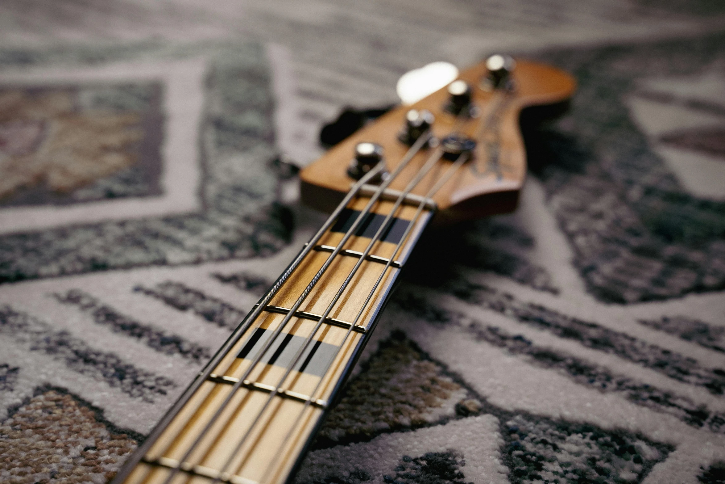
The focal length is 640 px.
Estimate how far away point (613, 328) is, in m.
0.328
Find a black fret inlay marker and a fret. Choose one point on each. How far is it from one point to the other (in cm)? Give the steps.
Black fret inlay marker: pixel (288, 351), depth ≈ 24.0 cm
Fret: pixel (267, 389), depth ≈ 22.6 cm
Gap in the image plane ≈ 1.2 cm
Depth gap = 24.0 - 22.6 = 1.4 cm
Straight-line distance = √(gap in the image plane² + depth gap²) = √(1.2² + 1.4²) = 1.8 cm
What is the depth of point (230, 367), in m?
0.234
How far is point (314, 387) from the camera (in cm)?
22.7
